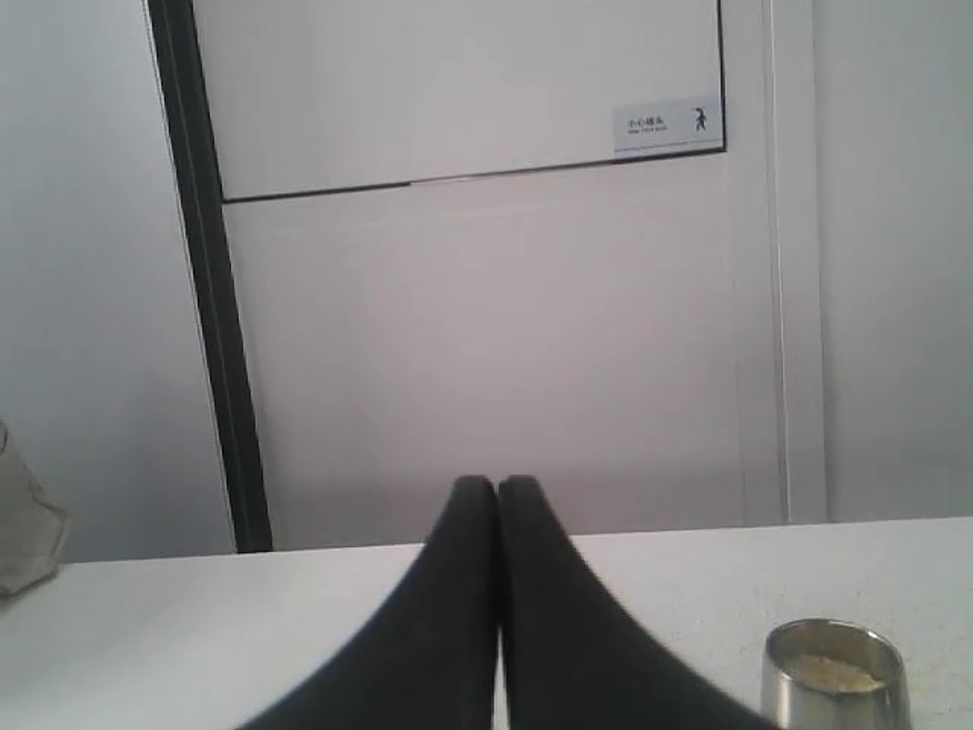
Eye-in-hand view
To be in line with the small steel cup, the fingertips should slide 15.4 centimetres to the right.
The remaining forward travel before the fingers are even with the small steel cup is 18.3 centimetres.
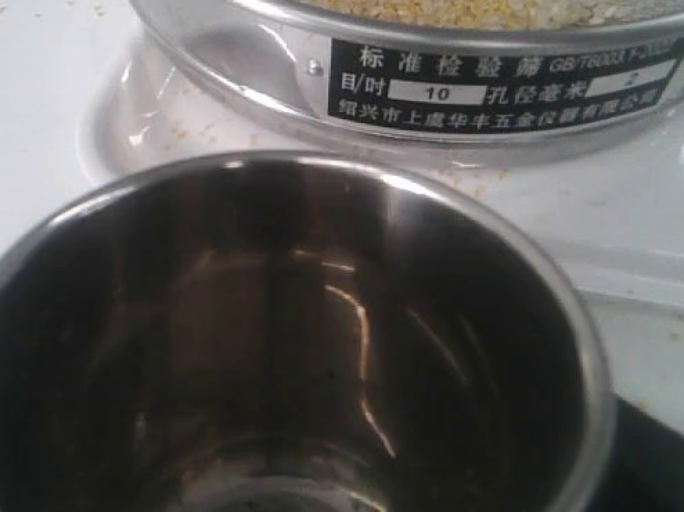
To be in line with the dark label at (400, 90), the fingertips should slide 2.8 centimetres to the right.
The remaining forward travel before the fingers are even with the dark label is 4.7 centimetres.
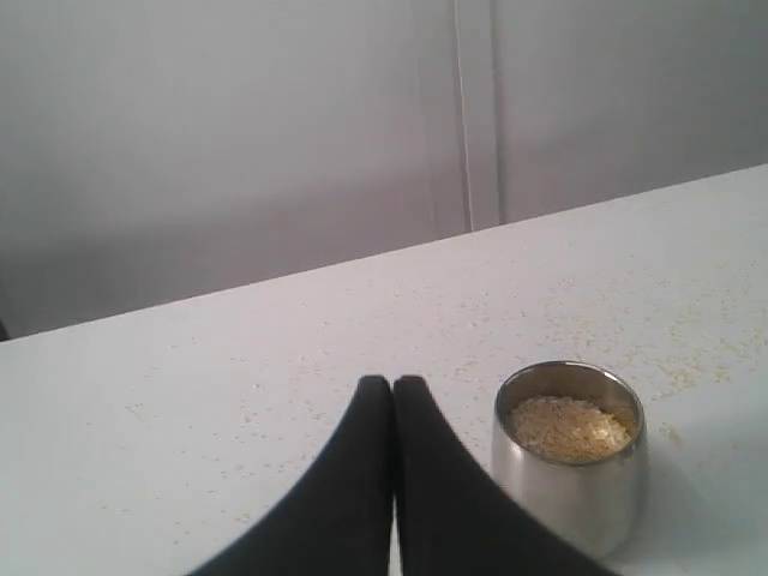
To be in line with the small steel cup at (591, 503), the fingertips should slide 8.8 centimetres to the right.
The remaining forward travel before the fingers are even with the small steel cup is 10.4 centimetres.
